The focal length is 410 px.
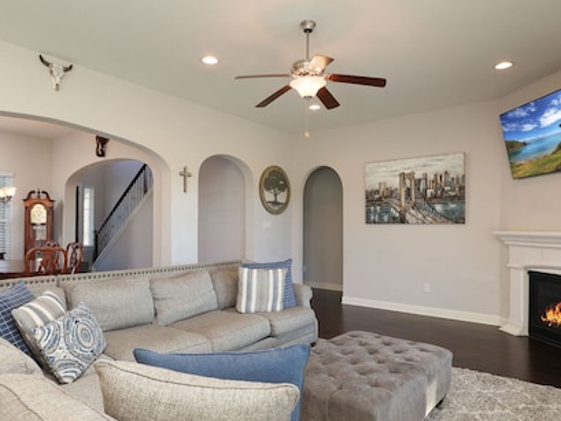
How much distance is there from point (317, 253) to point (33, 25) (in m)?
6.16

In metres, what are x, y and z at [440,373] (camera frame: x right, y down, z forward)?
(1.03, 1.05, 2.59)

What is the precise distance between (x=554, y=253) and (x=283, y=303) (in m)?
2.99

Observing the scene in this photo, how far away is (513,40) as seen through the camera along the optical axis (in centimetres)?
367

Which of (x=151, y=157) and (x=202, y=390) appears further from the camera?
(x=151, y=157)

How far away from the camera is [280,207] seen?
688 centimetres

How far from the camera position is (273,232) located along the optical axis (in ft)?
22.3

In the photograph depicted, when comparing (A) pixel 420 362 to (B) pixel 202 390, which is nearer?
(B) pixel 202 390

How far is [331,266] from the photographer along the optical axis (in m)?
8.11

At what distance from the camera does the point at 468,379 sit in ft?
10.8

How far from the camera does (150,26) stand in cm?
340

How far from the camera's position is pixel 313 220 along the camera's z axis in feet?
27.5

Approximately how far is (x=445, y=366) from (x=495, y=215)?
10.9 ft

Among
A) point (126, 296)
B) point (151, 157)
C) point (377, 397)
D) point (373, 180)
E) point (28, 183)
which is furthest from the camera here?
point (28, 183)

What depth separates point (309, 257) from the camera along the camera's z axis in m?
8.37

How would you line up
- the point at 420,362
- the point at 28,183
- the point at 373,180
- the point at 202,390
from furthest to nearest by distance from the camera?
the point at 28,183 → the point at 373,180 → the point at 420,362 → the point at 202,390

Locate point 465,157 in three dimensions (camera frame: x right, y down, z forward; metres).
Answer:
(2.50, -0.71, 5.55)

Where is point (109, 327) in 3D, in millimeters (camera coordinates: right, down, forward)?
(-1245, 849, 2888)

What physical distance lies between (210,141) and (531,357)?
4.51m

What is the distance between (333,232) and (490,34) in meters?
5.02

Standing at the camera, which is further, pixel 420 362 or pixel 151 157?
pixel 151 157

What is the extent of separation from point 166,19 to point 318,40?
130 cm

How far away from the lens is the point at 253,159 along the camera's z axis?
6356 mm
